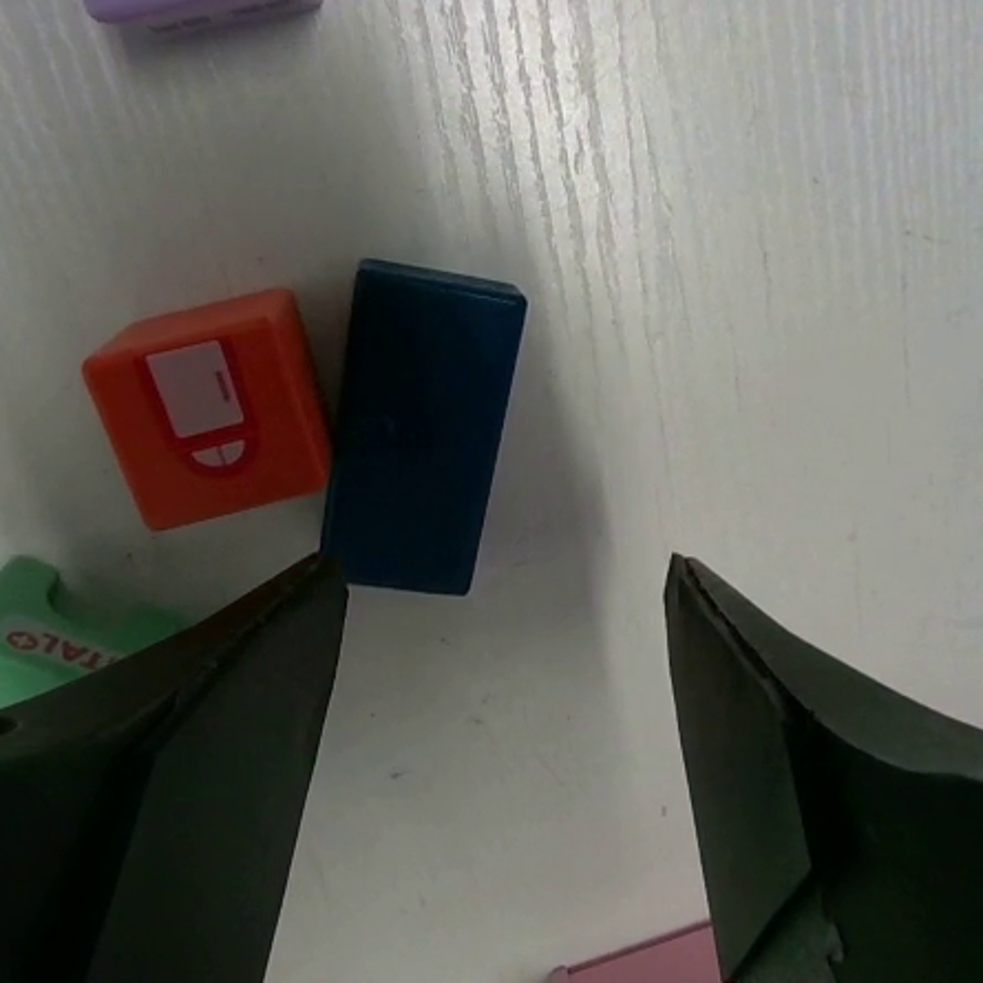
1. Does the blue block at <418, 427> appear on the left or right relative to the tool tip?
left
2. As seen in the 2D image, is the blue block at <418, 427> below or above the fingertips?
above
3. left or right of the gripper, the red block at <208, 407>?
left
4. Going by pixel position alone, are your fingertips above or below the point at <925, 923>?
above
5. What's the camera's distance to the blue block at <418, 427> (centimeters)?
15.5
